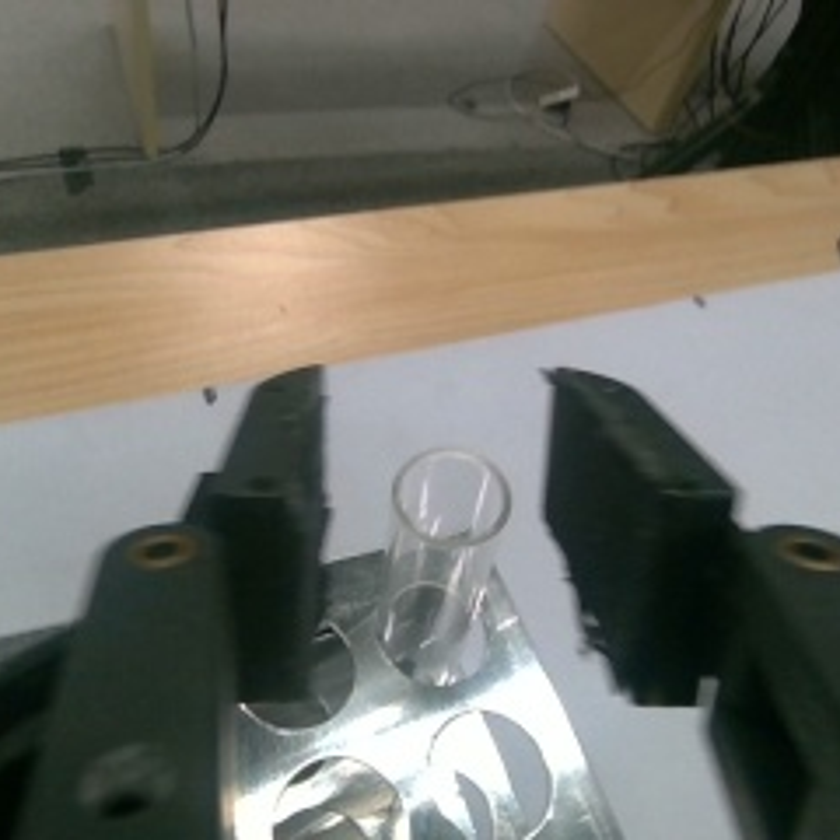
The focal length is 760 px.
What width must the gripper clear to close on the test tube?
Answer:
About 0.5 inches.
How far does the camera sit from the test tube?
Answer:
About 4.0 inches.
